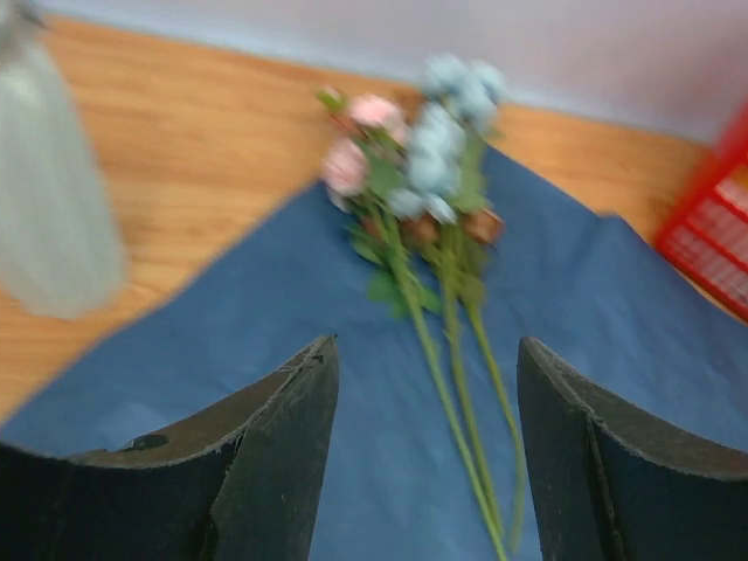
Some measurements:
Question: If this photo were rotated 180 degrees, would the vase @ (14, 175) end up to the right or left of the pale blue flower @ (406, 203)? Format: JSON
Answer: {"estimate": "right"}

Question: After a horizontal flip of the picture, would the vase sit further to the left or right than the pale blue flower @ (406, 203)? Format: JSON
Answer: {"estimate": "right"}

